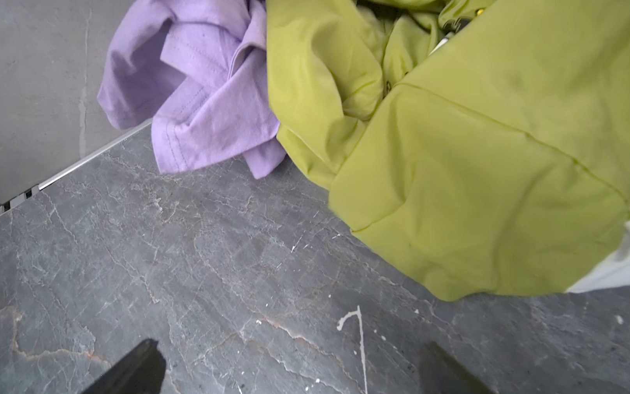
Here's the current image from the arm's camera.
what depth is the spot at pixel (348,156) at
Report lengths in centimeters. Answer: About 21.7 cm.
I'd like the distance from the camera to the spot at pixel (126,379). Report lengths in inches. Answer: 2.4 in or so.
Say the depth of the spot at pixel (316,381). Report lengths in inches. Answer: It's about 7.8 in away.
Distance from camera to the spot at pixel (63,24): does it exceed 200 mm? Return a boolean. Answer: true
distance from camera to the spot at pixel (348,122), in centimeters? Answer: Its depth is about 21.7 cm.
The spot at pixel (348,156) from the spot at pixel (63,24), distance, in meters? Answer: About 0.391 m apart.
